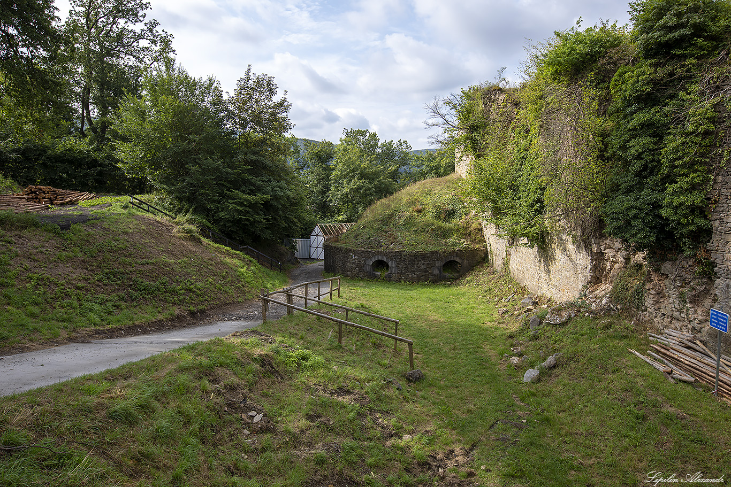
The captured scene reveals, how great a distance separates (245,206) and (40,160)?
12.5 metres

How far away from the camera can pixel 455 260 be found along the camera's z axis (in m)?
18.7

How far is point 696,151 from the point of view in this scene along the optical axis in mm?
6852

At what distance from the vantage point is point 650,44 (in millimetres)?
7691

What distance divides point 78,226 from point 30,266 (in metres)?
2.46

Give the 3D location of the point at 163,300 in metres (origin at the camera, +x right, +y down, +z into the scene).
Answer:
(-6.27, 1.78, 10.64)

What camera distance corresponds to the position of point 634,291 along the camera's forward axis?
8.27m

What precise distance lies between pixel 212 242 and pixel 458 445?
14.1 meters

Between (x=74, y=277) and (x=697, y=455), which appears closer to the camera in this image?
(x=697, y=455)

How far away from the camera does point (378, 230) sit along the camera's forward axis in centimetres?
2145

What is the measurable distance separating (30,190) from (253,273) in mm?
9454

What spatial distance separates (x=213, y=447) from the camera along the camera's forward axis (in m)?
4.50

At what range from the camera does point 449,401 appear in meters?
7.33

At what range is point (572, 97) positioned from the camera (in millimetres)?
9727

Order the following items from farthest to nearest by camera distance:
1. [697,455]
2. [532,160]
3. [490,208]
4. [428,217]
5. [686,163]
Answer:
1. [428,217]
2. [490,208]
3. [532,160]
4. [686,163]
5. [697,455]

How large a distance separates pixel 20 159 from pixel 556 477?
27034 mm

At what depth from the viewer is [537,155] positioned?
11.3m

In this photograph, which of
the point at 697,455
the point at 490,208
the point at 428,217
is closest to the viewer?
the point at 697,455

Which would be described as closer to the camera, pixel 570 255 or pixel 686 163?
pixel 686 163

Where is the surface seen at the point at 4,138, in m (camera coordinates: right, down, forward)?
(-19.30, -5.63, 18.30)

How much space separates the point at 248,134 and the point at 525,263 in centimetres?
1650

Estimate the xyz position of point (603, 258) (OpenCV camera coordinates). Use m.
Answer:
(6.68, 0.42, 9.60)

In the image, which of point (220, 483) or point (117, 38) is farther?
point (117, 38)
